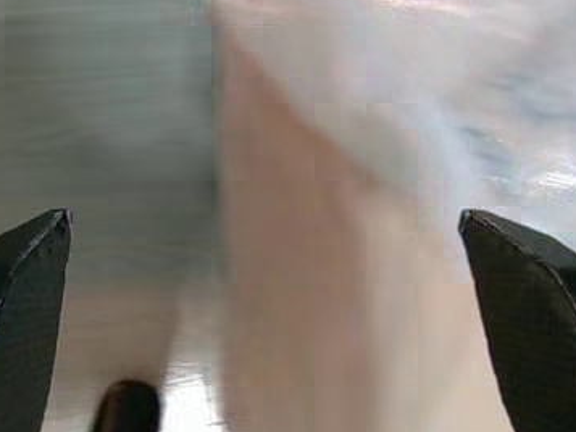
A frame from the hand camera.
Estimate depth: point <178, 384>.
~64.1cm
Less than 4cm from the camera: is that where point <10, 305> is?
nope
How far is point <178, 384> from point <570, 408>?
~58.7cm
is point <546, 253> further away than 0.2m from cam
nope
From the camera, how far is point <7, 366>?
~8.0cm
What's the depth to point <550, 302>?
~9.1cm
